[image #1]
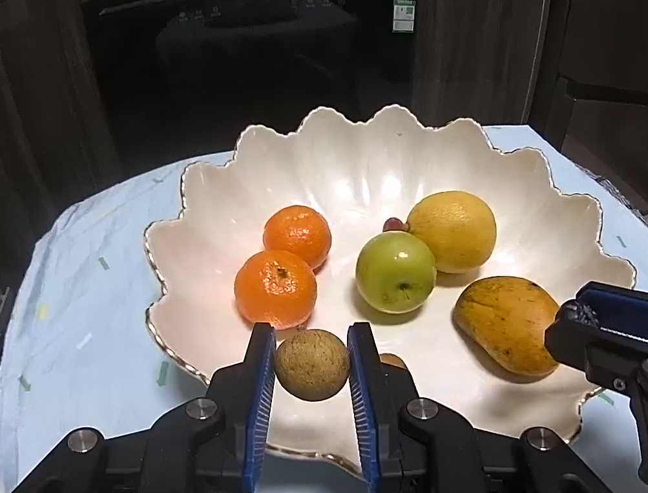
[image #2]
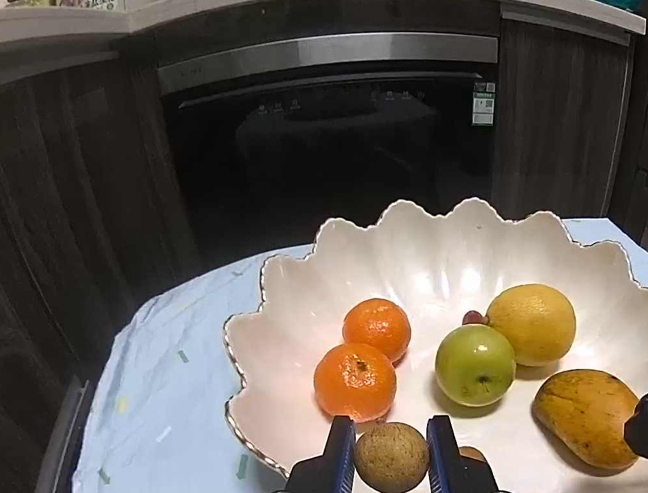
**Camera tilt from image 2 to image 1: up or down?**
Down

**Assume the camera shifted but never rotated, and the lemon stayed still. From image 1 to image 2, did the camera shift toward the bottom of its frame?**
No

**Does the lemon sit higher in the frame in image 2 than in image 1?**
No

